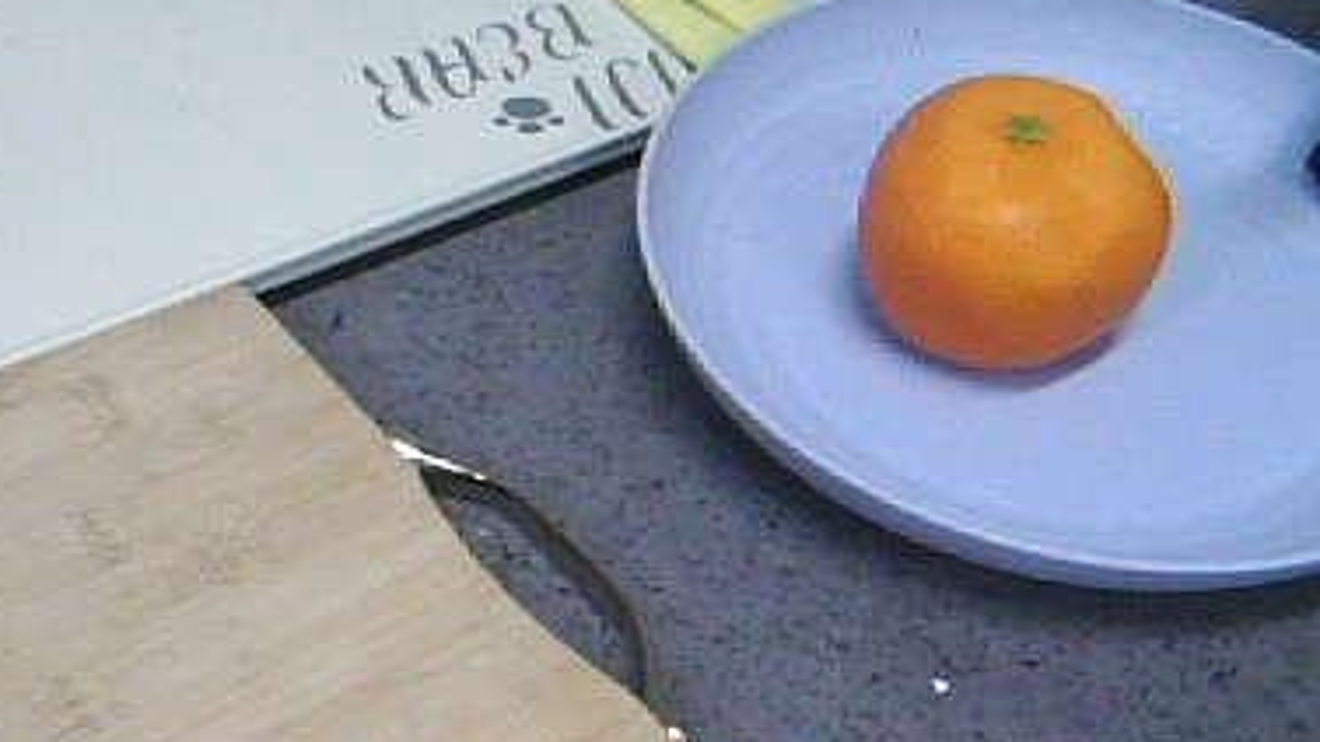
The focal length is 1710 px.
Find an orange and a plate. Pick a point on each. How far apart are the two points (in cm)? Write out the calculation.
Orange: at (1013, 225), depth ≈ 41.6 cm
Plate: at (1318, 383), depth ≈ 45.3 cm
Offset in the image plane ≈ 9.6 cm
Depth offset = 45.3 − 41.6 = 3.7 cm
Distance = √(offset in the image plane² + depth offset²) = √(9.6² + 3.7²) = 10.3 cm
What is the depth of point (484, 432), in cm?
42.6
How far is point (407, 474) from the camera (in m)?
0.39
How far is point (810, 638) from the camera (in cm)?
38.7
